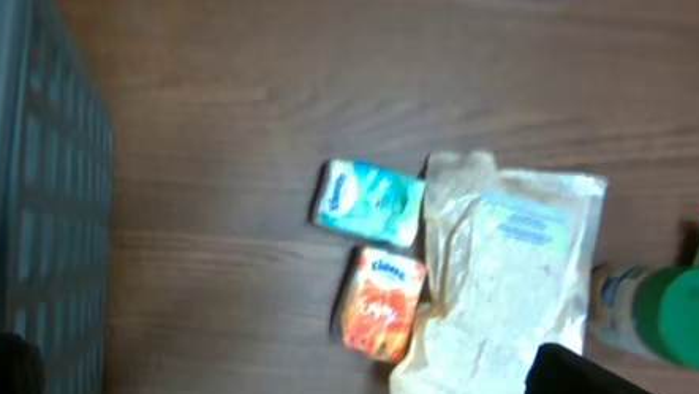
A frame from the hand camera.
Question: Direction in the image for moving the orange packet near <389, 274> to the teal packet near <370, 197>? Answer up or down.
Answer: up

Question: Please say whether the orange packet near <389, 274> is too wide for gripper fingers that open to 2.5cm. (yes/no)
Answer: yes

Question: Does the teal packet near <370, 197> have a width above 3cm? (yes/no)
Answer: yes

